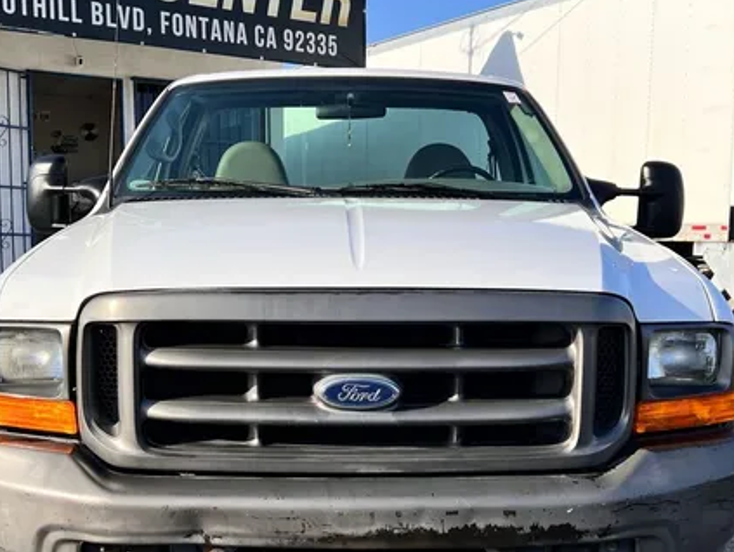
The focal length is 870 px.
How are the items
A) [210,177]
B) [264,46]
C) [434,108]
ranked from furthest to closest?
[264,46]
[434,108]
[210,177]

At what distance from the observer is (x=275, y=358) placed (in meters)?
2.18

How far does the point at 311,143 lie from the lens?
387 cm

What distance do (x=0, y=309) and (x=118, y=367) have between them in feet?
1.35

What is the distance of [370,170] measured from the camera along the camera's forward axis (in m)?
3.55

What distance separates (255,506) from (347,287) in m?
0.59

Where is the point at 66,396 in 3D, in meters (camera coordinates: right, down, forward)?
(-0.78, 0.31, 2.23)

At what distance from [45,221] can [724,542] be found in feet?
9.64

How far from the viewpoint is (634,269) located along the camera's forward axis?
2.52 metres

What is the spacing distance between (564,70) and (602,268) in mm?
8236

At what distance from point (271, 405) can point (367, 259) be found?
46 centimetres

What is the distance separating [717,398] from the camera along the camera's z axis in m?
2.40

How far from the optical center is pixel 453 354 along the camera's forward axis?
2.21 m

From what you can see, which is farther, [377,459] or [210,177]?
[210,177]

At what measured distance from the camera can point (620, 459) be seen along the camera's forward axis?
7.43 feet

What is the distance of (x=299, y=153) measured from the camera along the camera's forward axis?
12.3ft

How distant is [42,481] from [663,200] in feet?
9.13

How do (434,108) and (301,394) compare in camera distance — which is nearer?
(301,394)

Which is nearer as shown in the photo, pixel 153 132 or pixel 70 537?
pixel 70 537

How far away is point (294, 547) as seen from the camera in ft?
6.75

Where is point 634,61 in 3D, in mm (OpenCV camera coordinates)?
(2832, -2267, 9432)

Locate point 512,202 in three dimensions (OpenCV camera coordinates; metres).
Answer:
(0.53, -0.27, 3.22)

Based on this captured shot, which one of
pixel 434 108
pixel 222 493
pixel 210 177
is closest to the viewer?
pixel 222 493
